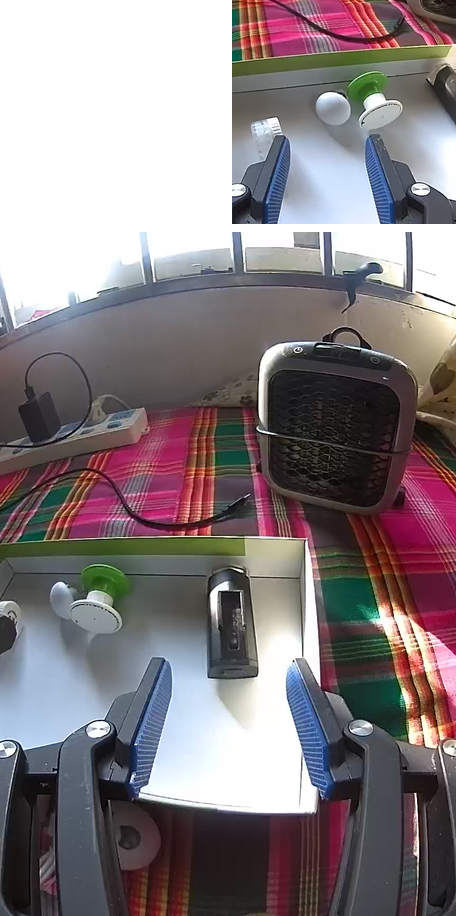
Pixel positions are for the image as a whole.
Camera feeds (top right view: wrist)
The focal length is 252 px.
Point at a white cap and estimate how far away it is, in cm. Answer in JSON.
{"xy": [276, 125], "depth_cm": 15.7}
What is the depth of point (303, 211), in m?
0.143
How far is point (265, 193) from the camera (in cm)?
7.6
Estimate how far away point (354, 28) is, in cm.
27.2
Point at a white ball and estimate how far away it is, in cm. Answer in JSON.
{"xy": [333, 109], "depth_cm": 17.7}
